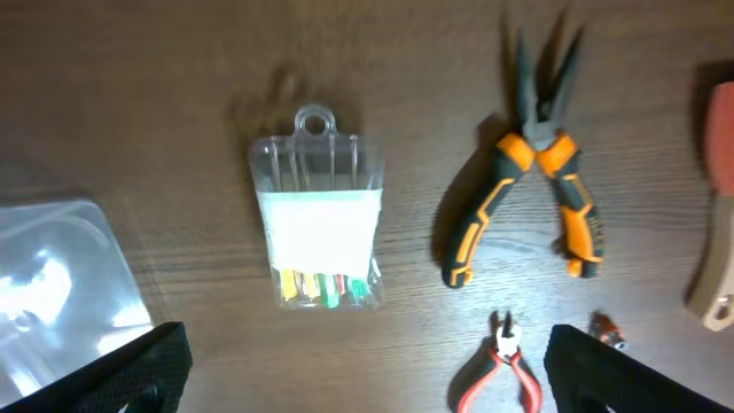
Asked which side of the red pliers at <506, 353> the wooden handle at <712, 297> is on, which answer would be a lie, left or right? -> Left.
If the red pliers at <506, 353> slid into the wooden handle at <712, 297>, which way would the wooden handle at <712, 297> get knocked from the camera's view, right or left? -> Right.
